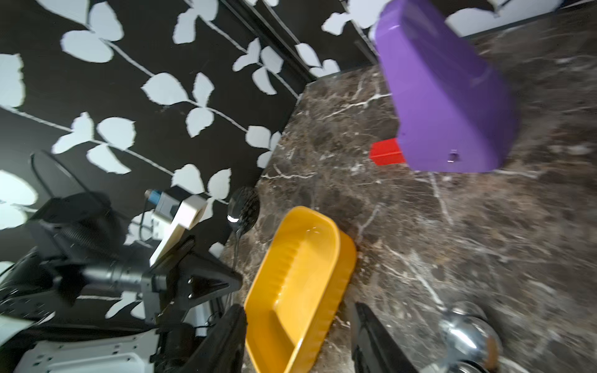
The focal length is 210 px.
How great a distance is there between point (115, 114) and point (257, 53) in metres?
0.415

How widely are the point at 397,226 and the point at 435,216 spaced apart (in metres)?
0.050

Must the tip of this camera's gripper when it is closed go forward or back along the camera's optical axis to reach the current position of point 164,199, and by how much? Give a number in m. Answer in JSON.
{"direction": "forward", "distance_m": 0.138}

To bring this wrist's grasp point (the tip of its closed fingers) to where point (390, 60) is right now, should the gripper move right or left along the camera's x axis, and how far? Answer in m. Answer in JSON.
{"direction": "right", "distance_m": 0.084}

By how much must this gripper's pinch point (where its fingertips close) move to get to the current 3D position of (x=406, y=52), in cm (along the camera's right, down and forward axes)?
(9.3, -15.9, 8.0)

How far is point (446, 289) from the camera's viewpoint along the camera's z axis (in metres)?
0.238

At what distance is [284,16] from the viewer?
1.824 ft

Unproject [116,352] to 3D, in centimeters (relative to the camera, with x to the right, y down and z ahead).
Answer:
(-33.9, 28.4, 39.4)

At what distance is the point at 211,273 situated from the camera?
268 millimetres

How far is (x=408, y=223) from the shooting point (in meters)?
0.295

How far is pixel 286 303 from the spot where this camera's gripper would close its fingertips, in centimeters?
35.2

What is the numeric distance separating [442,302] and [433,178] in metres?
0.147

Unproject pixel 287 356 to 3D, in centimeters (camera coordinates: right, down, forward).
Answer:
(-1.4, 26.4, 35.8)

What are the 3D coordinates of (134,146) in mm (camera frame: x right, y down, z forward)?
(-421, -110, 548)

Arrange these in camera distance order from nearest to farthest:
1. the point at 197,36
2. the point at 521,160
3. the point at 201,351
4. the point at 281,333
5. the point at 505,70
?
the point at 201,351 → the point at 521,160 → the point at 505,70 → the point at 281,333 → the point at 197,36

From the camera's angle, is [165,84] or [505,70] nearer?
[505,70]

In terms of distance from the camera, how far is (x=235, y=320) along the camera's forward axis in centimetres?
8.0

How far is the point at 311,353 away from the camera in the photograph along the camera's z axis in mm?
302

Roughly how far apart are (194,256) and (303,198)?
0.919 ft

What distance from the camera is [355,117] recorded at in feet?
1.535

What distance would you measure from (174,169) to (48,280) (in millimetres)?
406

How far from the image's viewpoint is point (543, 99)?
0.768 ft

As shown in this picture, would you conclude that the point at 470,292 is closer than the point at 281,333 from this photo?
Yes

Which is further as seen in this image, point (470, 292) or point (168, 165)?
point (168, 165)

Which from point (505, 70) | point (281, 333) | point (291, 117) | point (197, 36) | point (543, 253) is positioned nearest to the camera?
point (543, 253)

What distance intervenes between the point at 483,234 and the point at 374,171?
17.5 centimetres

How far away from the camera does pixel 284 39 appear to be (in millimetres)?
634
